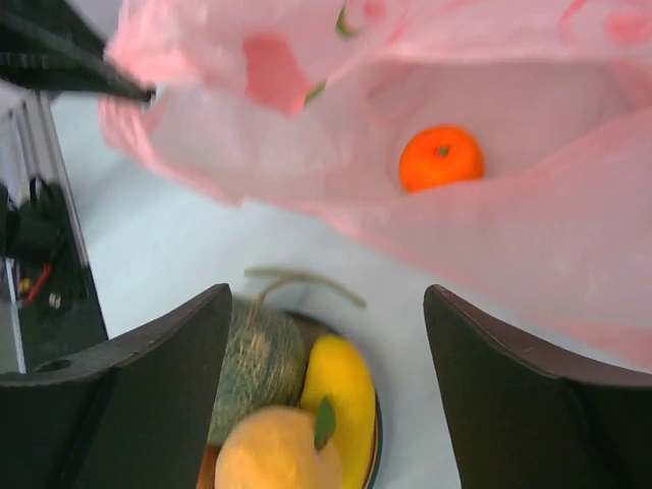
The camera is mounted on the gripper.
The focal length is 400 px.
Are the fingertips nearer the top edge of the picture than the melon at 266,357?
Yes.

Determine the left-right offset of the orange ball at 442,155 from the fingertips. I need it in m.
0.097 m right, approximately.

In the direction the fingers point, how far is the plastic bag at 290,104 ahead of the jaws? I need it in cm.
Around 16.2 cm to go.

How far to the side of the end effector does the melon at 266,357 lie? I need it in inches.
It comes to 1.7 in left.

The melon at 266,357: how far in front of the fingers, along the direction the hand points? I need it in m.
Roughly 0.033 m.

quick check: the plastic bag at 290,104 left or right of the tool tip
Confirmed: left.

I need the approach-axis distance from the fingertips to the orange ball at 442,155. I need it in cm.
Estimated 19.5 cm.

